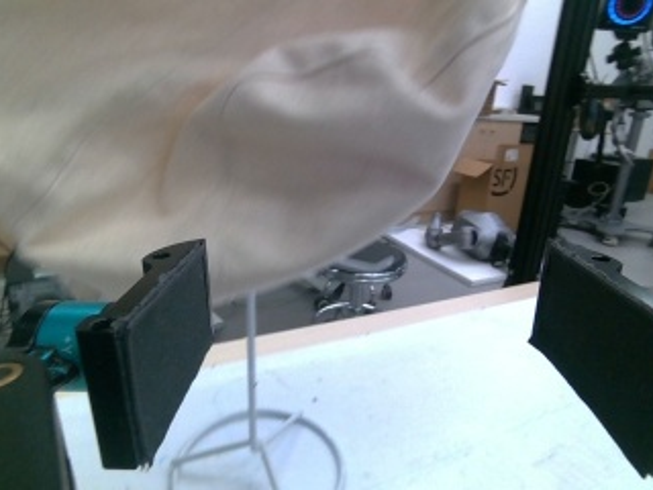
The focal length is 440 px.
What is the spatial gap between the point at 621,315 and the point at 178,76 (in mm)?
159

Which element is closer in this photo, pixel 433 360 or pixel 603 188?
pixel 433 360

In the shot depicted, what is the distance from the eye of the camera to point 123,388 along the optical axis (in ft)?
0.219

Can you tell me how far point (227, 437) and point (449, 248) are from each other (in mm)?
2584

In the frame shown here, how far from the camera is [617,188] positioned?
3.751 m

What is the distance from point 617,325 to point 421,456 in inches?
13.87

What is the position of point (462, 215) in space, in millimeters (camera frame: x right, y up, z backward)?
(890, 194, -2889)

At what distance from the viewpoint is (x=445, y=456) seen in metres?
0.386

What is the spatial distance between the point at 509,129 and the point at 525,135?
19.0cm

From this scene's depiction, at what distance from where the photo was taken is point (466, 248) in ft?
8.703

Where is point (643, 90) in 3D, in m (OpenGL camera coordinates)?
(0.880, 0.427, -1.208)

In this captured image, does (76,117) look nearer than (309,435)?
Yes

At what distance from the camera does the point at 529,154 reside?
10.456 ft

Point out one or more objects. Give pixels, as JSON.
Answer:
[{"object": "hat", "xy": [203, 123]}]

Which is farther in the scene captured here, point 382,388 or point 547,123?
point 547,123

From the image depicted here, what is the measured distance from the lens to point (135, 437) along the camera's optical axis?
69mm

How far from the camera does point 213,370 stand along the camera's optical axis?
486 millimetres

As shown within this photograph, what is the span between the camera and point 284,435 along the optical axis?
1.308 feet
